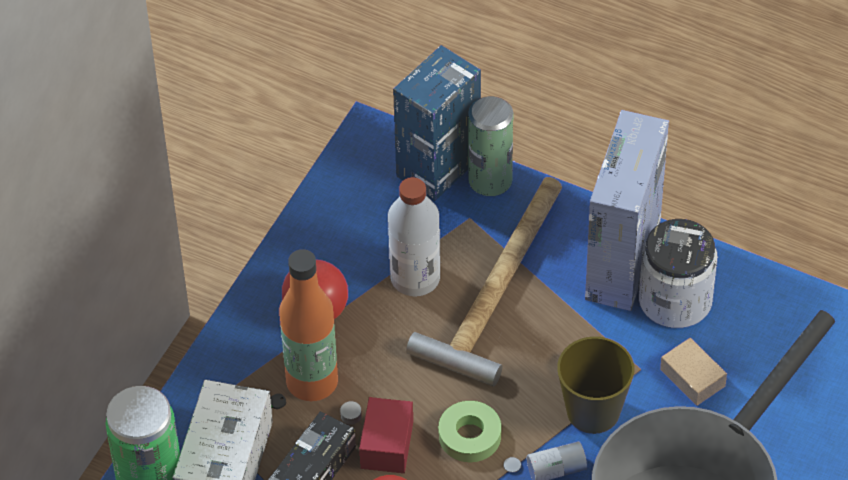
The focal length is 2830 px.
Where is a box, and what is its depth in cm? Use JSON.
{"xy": [625, 208], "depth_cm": 316.8}
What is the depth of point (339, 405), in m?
3.242
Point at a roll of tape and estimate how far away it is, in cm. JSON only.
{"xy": [473, 417], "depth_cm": 321.1}
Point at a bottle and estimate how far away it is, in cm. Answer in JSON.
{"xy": [308, 332], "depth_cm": 313.6}
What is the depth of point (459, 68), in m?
3.327
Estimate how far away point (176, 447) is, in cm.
311.8
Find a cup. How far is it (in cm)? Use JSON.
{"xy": [595, 382], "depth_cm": 323.5}
